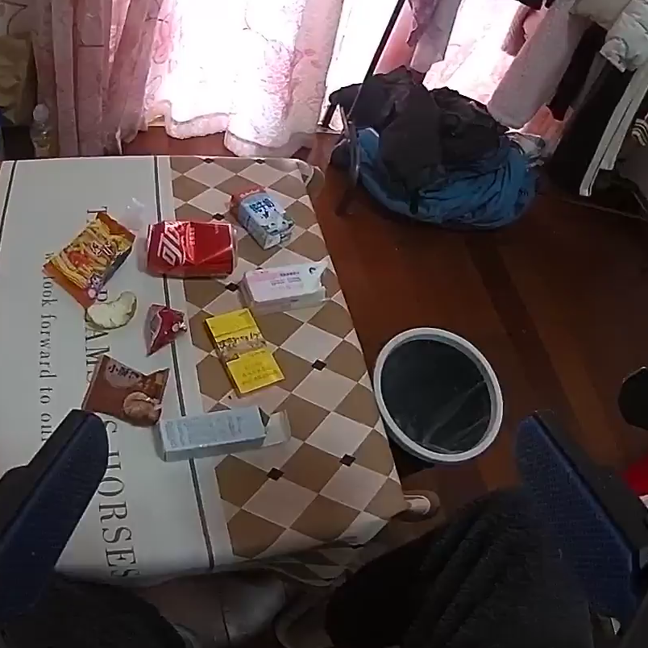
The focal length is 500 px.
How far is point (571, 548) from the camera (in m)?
0.080
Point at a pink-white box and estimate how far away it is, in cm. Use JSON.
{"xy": [283, 288], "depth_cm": 59.9}
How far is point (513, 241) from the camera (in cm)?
155.0
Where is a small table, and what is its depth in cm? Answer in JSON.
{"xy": [290, 496], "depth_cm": 47.6}
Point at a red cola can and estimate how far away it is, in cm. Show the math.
Location: (192, 247)
Endpoints: (147, 249), (235, 249)
Size in pixels = 235 - 147 = 88 px
Physical size ≈ 10.6 cm
Distance = focal length · physical size / size in pixels = 500 · 10.6 / 88 = 60.2 cm
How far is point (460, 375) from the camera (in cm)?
89.9
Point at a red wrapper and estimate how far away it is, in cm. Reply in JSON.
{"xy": [161, 327], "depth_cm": 52.7}
